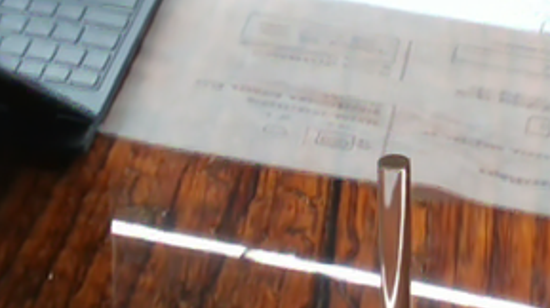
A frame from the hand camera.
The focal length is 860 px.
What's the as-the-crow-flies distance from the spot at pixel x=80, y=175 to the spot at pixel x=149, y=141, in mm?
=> 45 millimetres
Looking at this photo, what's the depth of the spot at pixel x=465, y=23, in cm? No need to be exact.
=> 61 centimetres
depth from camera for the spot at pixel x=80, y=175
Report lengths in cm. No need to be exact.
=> 55 centimetres
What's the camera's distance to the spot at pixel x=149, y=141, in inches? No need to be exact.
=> 22 inches
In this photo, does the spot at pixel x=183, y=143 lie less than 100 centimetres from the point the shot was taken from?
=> yes
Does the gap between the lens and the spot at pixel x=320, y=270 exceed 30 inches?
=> no
